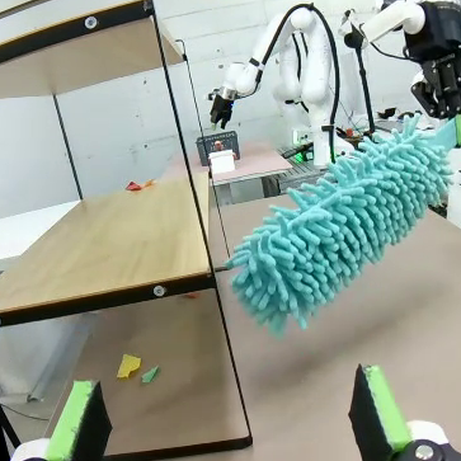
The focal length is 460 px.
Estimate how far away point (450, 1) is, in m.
0.45
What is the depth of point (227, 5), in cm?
315.0
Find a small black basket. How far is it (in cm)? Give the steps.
Pixel: (226, 139)
Edge pixels: (198, 153), (238, 144)
Apparent size = √((238 - 198)² + (153 - 144)²) = 41 px
Physical size ≈ 19.8 cm
Distance from the camera = focal length × physical size / apparent size = 460 × 19.8 / 41 = 222.1 cm
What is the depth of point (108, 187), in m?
3.57
